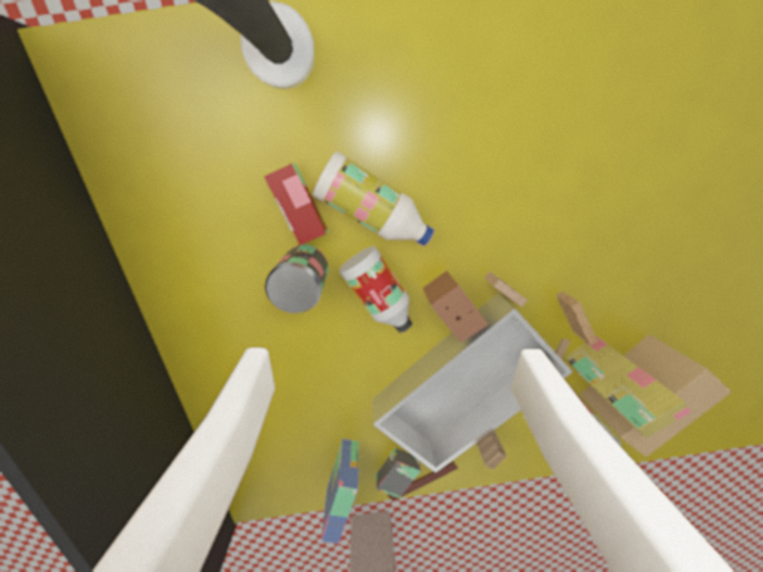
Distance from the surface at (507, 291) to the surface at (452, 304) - 101mm
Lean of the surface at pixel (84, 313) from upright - 0 deg
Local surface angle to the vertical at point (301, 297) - 90 deg
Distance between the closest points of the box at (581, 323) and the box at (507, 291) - 74mm
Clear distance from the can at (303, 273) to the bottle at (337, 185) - 74mm
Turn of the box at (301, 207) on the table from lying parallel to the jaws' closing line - 66 deg
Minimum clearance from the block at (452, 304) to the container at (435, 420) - 14mm
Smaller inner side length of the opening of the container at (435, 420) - 154mm
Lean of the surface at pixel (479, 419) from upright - 0 deg
